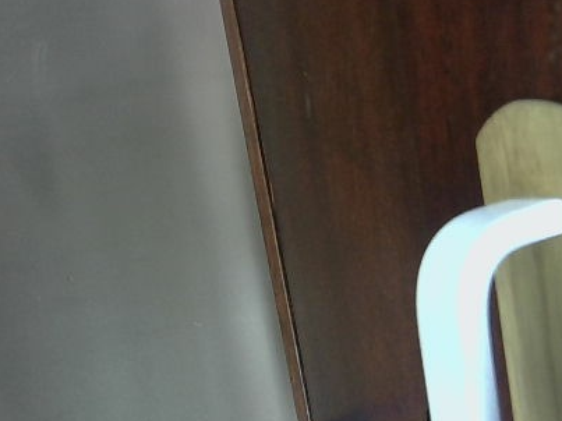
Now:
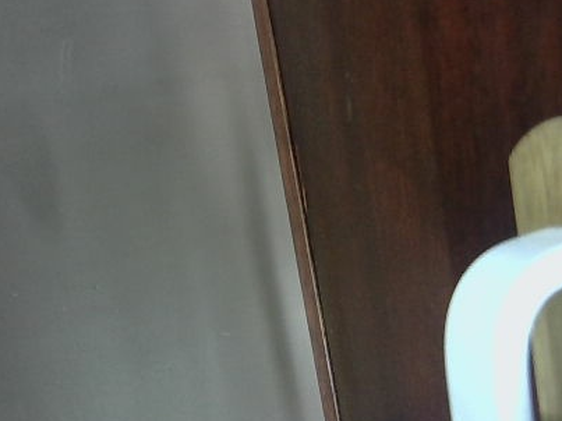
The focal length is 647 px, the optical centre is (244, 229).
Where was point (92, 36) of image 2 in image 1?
[66, 39]
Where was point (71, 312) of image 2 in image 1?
[46, 303]
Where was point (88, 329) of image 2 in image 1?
[62, 319]
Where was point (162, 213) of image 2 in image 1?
[134, 208]
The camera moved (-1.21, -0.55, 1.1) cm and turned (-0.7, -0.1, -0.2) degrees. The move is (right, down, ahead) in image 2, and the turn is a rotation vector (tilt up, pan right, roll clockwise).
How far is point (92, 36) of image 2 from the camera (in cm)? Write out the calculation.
In image 1: (66, 39)
Lens distortion: small
With the camera's turn undone = (66, 39) rotated by (0.7, 0.1, 0.2) degrees = (67, 30)
Shift in x = 67 − 92 = -25 px
Pixels from centre = 67 − 244 = -177 px
Depth = (focal length × move right − pixels from centre × move ahead) / shift = (647 × (-1.21) − (-177) × 1.1) / (-25) = (-782.87 − (-194.7)) / (-25) = -588.17 / (-25) = 23.5 cm
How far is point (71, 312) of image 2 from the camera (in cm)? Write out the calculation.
In image 1: (46, 303)
Lens distortion: small
With the camera's turn undone = (46, 303) rotated by (0.7, 0.1, 0.2) degrees = (47, 294)
Shift in x = 47 − 71 = -24 px
Pixels from centre = 47 − 244 = -197 px
Depth = (focal length × move right − pixels from centre × move ahead) / shift = (647 × (-1.21) − (-197) × 1.1) / (-24) = (-782.87 − (-216.7)) / (-24) = -566.17 / (-24) = 23.6 cm
